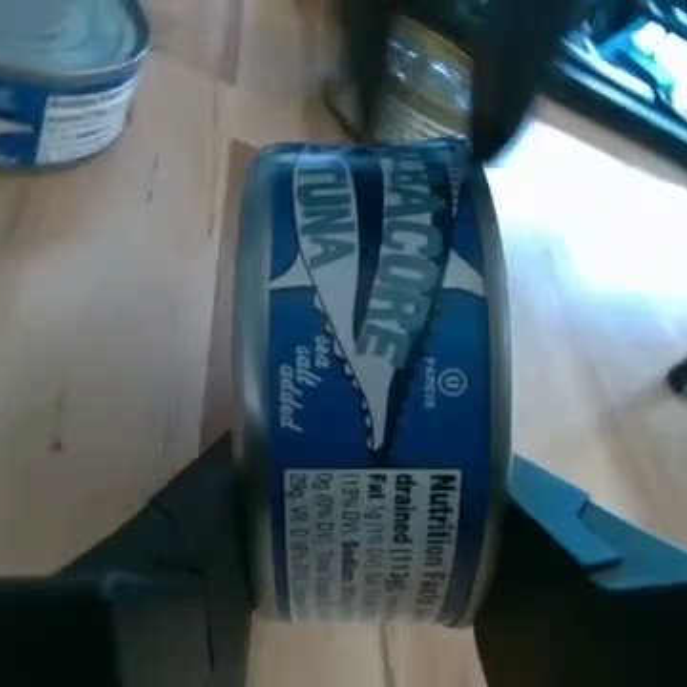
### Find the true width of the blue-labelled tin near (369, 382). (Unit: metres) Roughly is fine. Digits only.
0.03

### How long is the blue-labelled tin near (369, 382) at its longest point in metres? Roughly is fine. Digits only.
0.07

